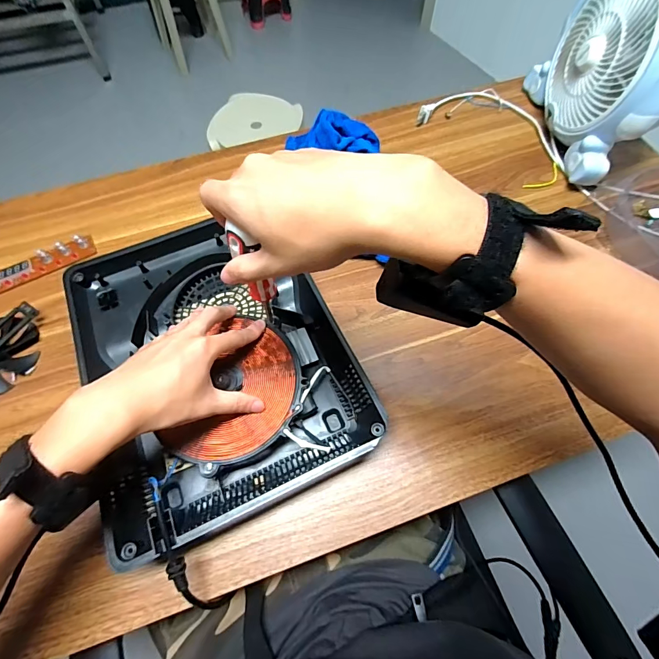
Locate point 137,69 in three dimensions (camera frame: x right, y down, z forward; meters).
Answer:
(-0.991, -1.343, 1.893)

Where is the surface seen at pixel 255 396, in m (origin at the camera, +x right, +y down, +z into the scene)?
(-0.074, 0.066, 0.376)

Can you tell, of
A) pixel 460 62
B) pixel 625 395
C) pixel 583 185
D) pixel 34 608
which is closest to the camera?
pixel 625 395

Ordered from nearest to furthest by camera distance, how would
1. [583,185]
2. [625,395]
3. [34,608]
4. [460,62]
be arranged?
[625,395] → [34,608] → [583,185] → [460,62]

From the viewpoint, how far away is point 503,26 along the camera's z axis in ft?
5.770

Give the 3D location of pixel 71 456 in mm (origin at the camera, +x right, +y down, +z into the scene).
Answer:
(-179, 87, 262)

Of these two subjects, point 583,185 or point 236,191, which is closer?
point 236,191

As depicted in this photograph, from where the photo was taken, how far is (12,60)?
177.8 cm

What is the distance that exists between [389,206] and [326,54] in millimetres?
2526

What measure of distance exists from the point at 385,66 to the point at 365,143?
79.38 inches

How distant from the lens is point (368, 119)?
64.5cm

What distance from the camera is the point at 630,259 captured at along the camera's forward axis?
1.720ft

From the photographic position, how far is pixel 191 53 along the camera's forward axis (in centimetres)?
195.5

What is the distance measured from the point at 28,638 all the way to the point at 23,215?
0.537 m

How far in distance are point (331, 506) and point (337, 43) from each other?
102.54 inches

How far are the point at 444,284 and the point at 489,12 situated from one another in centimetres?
230.2

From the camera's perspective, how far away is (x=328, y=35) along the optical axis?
7.263 ft

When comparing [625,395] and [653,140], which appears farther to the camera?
[653,140]

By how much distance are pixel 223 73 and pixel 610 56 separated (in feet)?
6.800

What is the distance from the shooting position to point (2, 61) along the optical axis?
5.806ft

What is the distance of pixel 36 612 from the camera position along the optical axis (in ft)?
1.183

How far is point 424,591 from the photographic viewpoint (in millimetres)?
469
